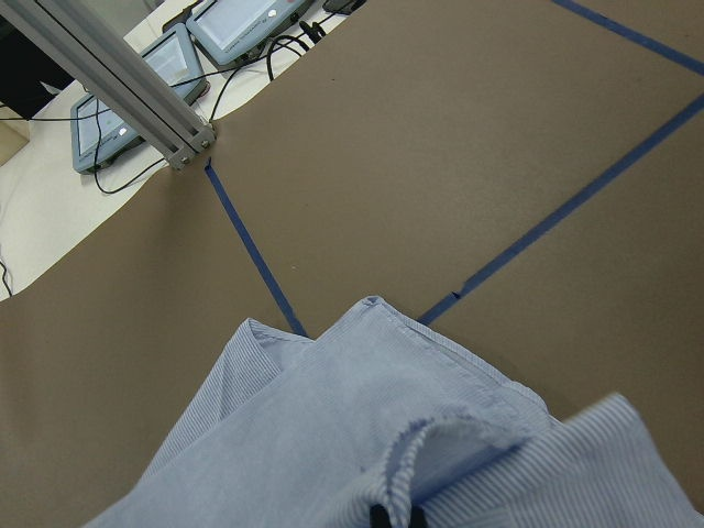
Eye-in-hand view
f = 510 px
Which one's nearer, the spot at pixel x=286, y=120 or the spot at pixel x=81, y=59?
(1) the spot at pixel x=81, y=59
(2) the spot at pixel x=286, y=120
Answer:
1
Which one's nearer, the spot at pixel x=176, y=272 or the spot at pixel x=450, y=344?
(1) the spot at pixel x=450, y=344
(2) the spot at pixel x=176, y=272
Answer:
1
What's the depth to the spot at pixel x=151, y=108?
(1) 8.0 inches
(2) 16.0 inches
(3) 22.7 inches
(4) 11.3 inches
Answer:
3
